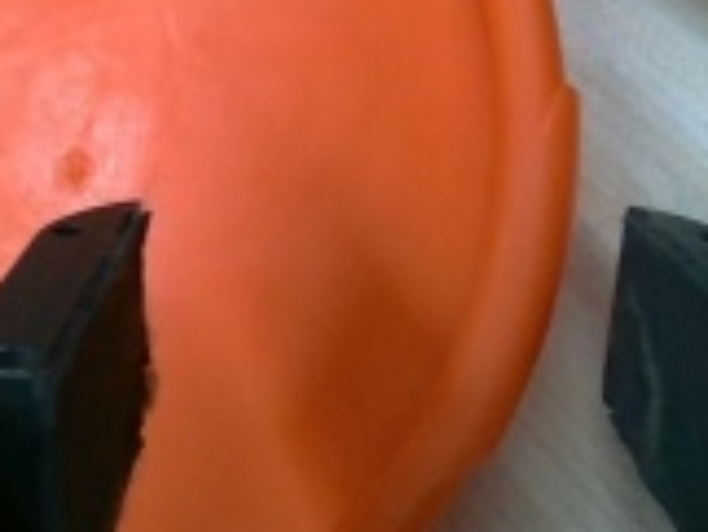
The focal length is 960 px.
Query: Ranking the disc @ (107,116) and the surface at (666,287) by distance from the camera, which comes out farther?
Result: The disc @ (107,116)
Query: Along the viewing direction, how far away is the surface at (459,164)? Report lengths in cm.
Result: About 11.7 cm
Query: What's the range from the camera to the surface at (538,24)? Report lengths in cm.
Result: About 10.7 cm
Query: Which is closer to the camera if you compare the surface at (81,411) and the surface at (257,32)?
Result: The surface at (81,411)
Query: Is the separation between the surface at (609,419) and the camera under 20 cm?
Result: Yes
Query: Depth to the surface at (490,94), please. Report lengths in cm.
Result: About 11.4 cm
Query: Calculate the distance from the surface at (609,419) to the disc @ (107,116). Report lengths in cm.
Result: About 8.0 cm
